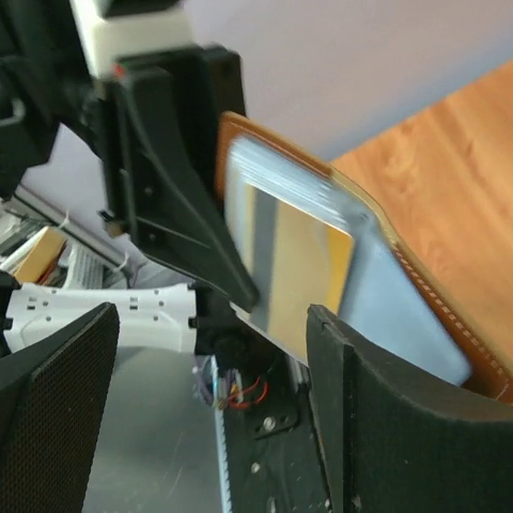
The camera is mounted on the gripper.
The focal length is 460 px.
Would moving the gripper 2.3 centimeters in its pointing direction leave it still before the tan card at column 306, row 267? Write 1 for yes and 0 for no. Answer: 1
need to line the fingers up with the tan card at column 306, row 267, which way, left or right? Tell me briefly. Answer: Relative to my fingers, the tan card at column 306, row 267 is on my right.
